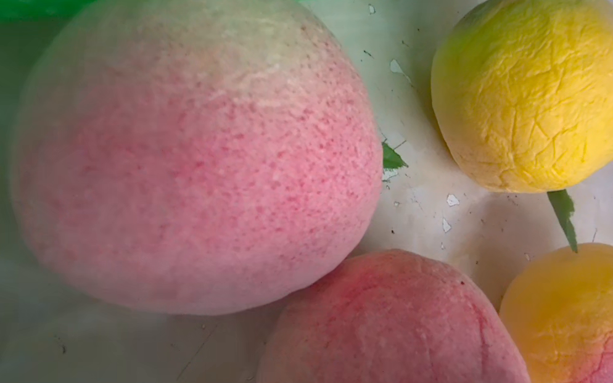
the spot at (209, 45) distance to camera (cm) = 8.0
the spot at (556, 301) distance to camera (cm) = 12.7
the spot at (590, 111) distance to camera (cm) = 11.1
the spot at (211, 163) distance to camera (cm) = 7.8
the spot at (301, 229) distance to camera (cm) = 8.7
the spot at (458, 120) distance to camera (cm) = 13.9
